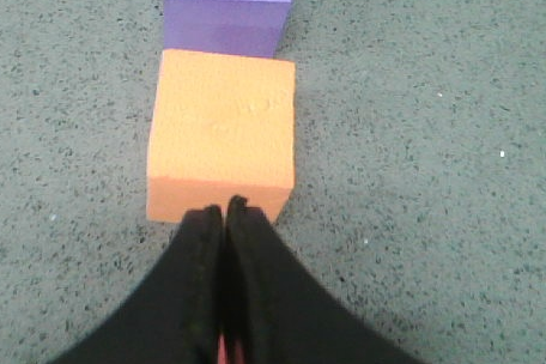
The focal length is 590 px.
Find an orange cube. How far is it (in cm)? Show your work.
Pixel: (223, 119)
Edges: (150, 135), (292, 135)
Apparent size = 292 - 150 = 142 px
Physical size ≈ 5.9 cm
Distance = focal length * physical size / apparent size = 590 * 5.9 / 142 = 24.5 cm
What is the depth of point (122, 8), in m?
0.340
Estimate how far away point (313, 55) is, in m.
0.337
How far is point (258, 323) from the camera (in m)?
0.077
